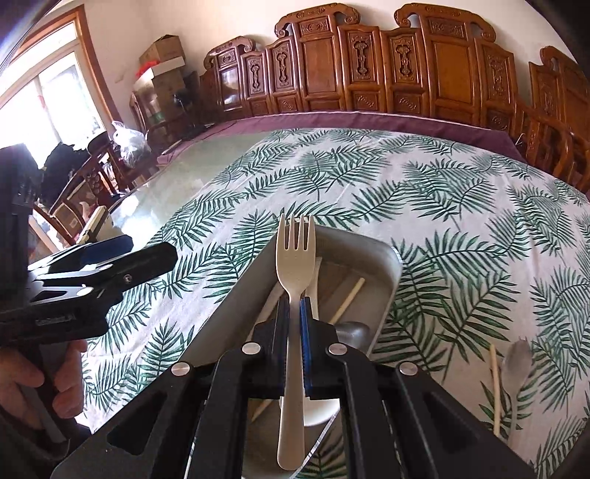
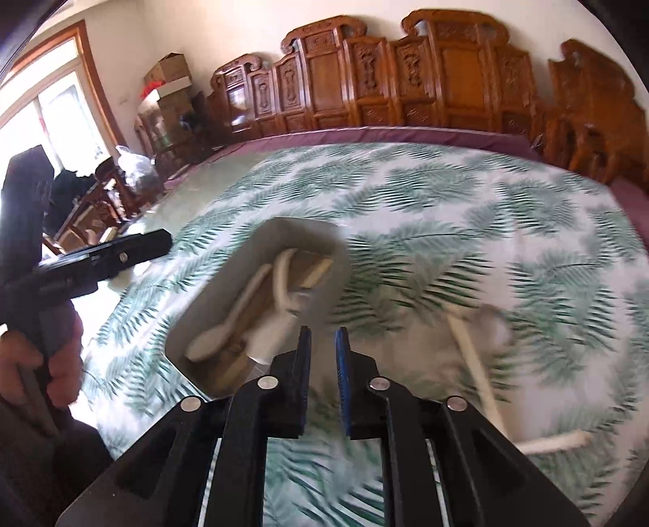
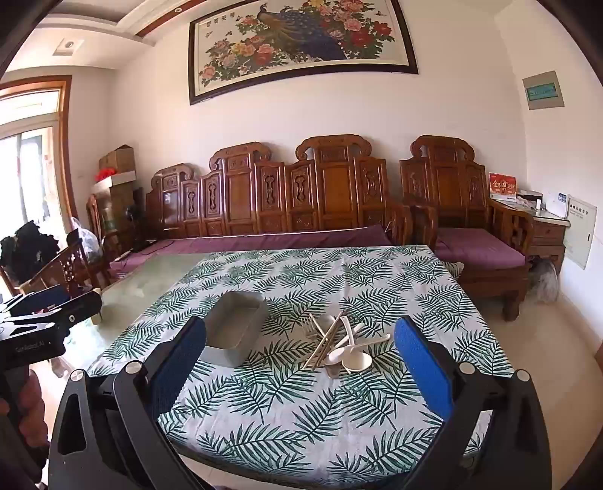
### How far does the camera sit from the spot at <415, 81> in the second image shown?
85.0 cm

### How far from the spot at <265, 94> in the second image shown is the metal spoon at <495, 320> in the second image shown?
167.4 cm

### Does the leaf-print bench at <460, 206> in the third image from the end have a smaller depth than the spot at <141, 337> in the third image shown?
yes

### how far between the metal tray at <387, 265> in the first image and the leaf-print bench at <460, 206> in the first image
19.0 cm

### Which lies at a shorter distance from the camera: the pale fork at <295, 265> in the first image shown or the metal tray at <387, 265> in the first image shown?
the pale fork

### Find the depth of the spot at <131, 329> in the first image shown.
24.5 cm

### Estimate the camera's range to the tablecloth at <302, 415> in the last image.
30.8 cm

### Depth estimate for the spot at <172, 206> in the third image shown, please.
181.2 cm

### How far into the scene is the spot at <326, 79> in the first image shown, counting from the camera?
97.6 cm

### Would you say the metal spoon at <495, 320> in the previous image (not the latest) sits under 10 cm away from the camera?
no

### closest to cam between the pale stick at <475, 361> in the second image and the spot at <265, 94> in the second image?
the pale stick at <475, 361> in the second image

